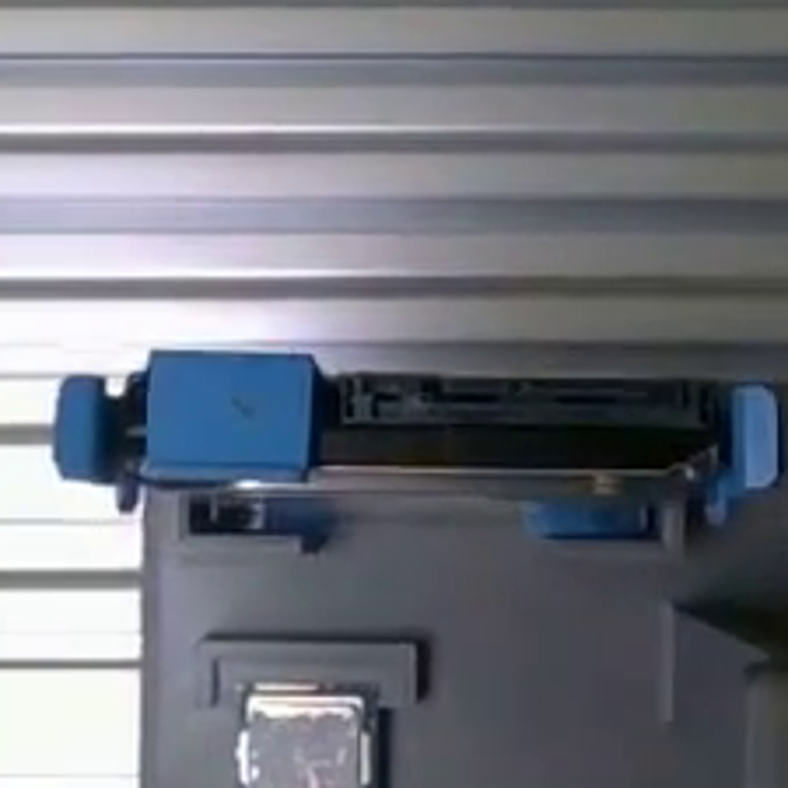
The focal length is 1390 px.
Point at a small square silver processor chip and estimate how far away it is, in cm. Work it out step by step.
Pixel: (302, 740)
Edge pixels: (239, 754), (369, 754)
Span in the image = 369 - 239 = 130 px
Physical span: about 3.4 cm
Distance = focal length * physical span / span in the image = 1390 * 3.4 / 130 = 36.4 cm
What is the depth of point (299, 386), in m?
0.219
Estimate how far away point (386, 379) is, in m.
0.225
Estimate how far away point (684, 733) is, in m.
0.372
